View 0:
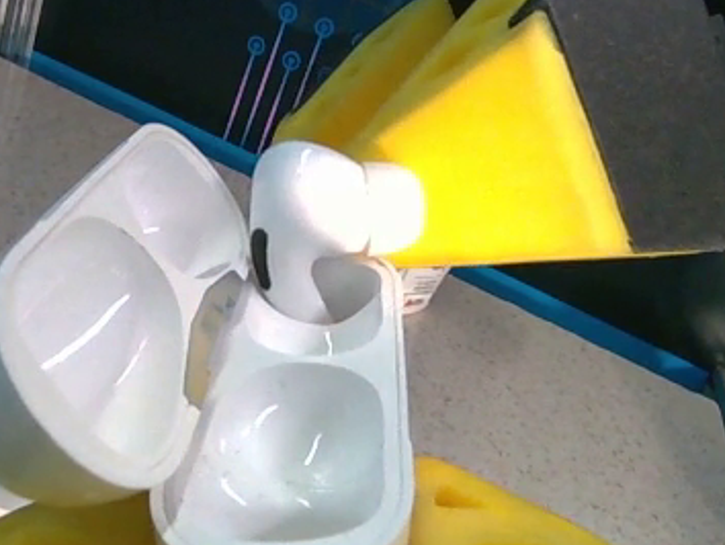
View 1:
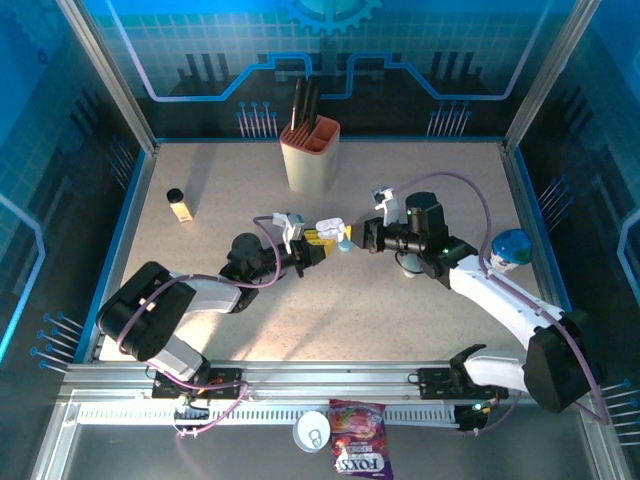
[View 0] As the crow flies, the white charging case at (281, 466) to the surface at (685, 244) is 0.072m.
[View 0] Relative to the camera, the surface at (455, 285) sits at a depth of 0.642m.
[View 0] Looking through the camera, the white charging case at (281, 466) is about 0.071m away.
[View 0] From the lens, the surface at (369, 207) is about 0.104m away.
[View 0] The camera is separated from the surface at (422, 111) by 0.107m.
